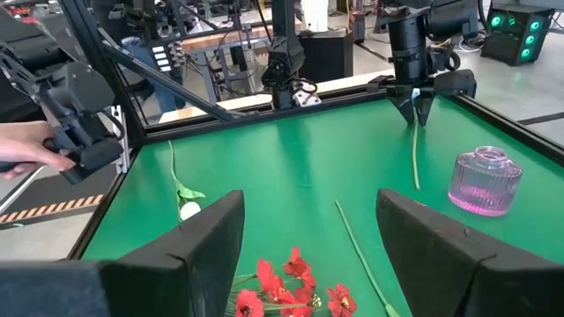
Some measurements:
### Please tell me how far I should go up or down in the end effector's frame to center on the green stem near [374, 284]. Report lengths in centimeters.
Down: 18.5 cm.

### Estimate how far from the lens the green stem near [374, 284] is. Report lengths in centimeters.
Around 31.0 cm.

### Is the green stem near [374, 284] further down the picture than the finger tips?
Yes.

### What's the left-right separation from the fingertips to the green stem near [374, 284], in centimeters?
Right: 9.2 cm.

